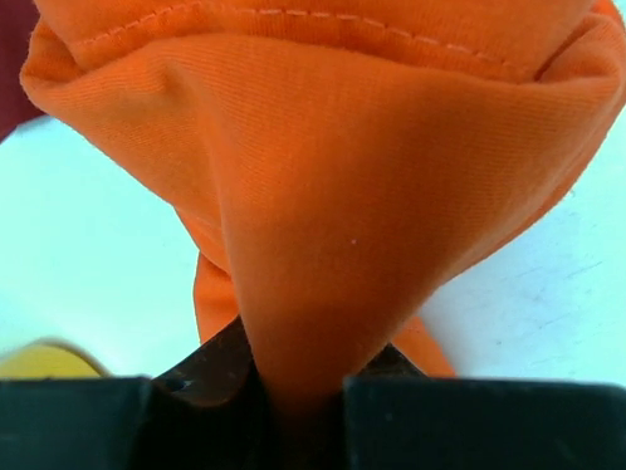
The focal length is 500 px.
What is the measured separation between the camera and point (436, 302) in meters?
0.229

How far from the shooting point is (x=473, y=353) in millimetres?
236

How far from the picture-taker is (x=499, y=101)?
6.8cm

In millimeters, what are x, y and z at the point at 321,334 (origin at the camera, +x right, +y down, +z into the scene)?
(1, 16, 77)

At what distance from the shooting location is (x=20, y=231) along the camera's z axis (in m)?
0.299

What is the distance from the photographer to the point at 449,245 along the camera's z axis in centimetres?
7.7

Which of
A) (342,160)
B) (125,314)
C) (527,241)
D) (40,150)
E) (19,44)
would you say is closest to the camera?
(342,160)

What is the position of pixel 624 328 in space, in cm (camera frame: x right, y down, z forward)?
(13.4, 4.0, 20.5)

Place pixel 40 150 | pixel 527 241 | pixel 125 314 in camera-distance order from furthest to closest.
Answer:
1. pixel 125 314
2. pixel 40 150
3. pixel 527 241

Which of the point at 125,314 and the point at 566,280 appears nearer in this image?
the point at 566,280

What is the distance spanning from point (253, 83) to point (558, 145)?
4.7 cm

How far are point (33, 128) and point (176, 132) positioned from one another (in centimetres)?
21.4

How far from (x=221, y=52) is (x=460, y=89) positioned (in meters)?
0.035

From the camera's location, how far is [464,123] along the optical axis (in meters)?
0.069

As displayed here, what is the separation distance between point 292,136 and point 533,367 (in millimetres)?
205

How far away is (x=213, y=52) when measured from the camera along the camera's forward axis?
0.073 meters

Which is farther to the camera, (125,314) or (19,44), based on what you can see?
(125,314)

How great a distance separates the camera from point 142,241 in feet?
0.889

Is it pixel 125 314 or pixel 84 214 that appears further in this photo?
pixel 125 314

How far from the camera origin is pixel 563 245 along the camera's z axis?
0.197m

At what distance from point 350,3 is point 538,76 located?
0.108 ft

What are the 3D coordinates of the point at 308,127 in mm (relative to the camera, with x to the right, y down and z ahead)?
(-1, -15, 71)
